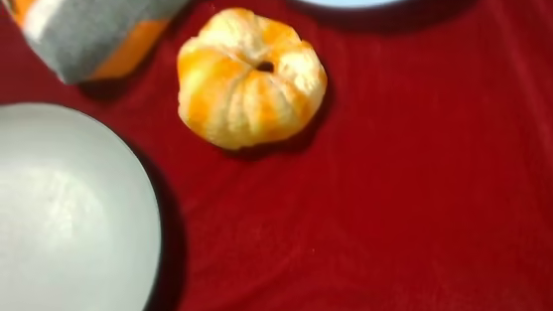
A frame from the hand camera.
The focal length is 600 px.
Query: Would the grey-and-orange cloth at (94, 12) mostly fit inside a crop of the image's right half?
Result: no
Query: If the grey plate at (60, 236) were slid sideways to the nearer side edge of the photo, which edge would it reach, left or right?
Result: left
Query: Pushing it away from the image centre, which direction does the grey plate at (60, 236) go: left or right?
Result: left
